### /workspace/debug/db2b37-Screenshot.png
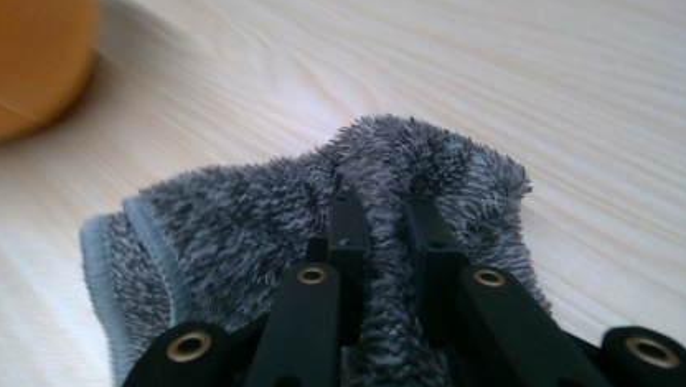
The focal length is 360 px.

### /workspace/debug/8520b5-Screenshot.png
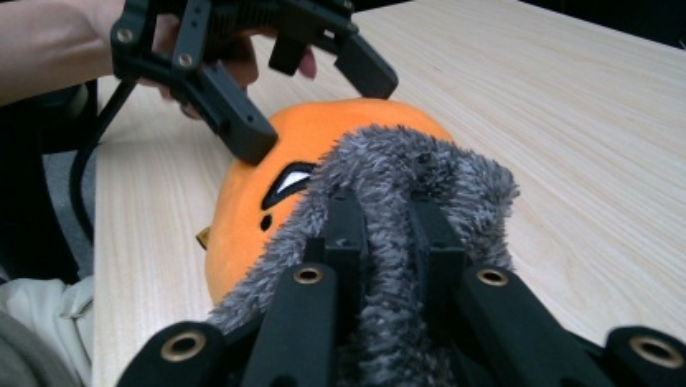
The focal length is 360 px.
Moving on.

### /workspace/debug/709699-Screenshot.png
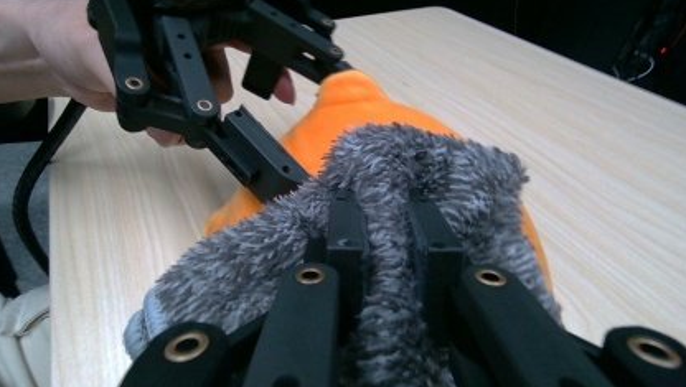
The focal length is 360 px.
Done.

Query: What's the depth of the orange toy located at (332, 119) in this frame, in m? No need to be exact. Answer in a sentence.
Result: From where the picture was taken, the orange toy located at (332, 119) is about 0.15 m away.
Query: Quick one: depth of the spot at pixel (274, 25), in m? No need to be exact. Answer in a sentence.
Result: From the viewpoint of this photo, the spot at pixel (274, 25) is 0.17 m away.
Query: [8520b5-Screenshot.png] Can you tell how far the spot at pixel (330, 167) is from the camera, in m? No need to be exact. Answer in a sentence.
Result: The spot at pixel (330, 167) is at a depth of 0.11 m.
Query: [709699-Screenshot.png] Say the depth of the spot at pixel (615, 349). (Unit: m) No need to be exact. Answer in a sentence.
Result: From the lens, the spot at pixel (615, 349) is about 0.05 m away.
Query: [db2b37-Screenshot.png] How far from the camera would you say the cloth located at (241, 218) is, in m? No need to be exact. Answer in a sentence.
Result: The distance from the camera to the cloth located at (241, 218) is 0.09 m.
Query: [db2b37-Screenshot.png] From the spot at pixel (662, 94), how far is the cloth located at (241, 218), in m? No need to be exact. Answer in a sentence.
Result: The direct distance between the spot at pixel (662, 94) and the cloth located at (241, 218) works out to 0.21 m.
